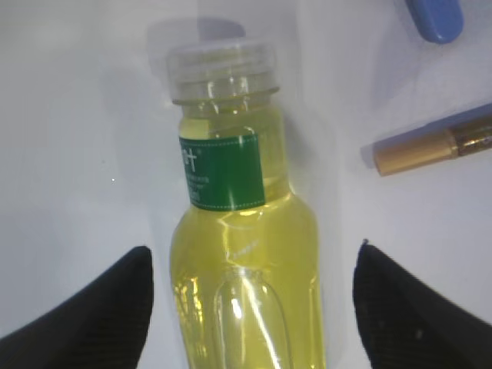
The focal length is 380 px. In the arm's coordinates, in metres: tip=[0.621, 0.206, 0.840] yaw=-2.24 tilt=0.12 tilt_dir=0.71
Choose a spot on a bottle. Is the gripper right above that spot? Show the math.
Bottle: pixel (242, 254)
Going straight down, the gripper lands at: (258, 248)
Gap right in the picture ≈ -0.005 m
Gap up in the picture ≈ -0.002 m
Picture right, in the arm's axes = (cos(yaw), sin(yaw)) = (cos(-2.24), sin(-2.24)) = (-0.620, -0.784)
Picture up, in the arm's axes = (-sin(yaw), cos(yaw)) = (0.784, -0.620)
Move = gap right * picture right + gap up * picture up = -0.005 * (-0.620, -0.784) + (-0.002) * (0.784, -0.620) = (0.002, 0.005) m
New position = tip + move = (0.621, 0.206) + (0.002, 0.005) = (0.623, 0.211) m
Distance to move = sqrt(0.002^2 + 0.005^2) = 0.005 m
Lined up (within 0.02 m)? 0.005 < 0.02, so yes
